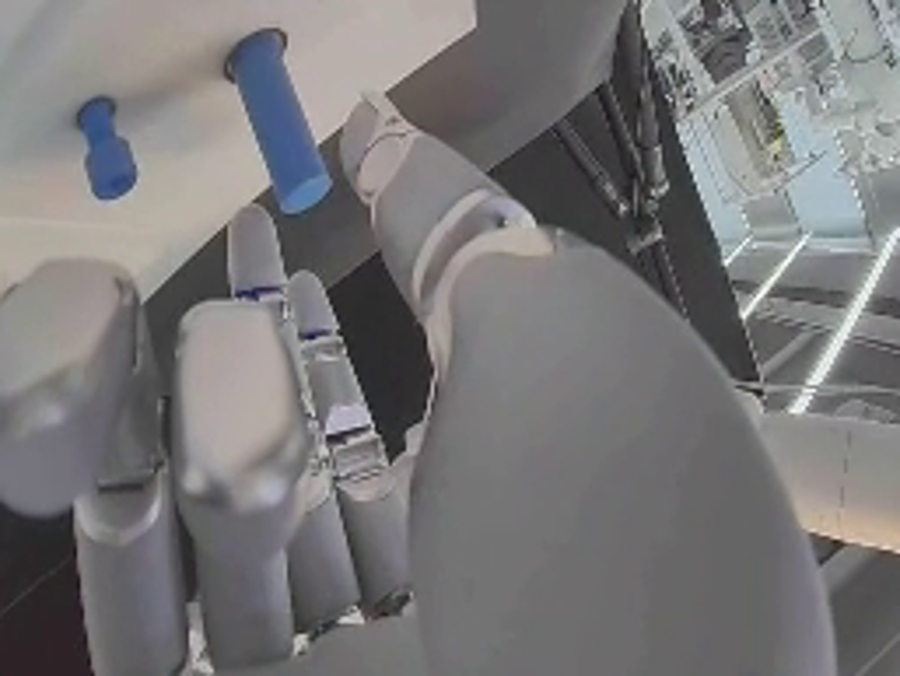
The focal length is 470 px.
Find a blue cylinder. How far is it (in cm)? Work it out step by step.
Position in the image: (299, 176)
Endpoints: (250, 37), (306, 207)
Apparent size = √((306 − 250)² + (207 − 37)²) = 179 px
True size ≈ 4.5 cm
Depth = focal length × true size ÷ apparent size = 470 × 4.5 ÷ 179 = 11.8 cm
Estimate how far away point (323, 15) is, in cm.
14.2
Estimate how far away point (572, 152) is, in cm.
64.9
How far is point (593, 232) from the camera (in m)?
0.658
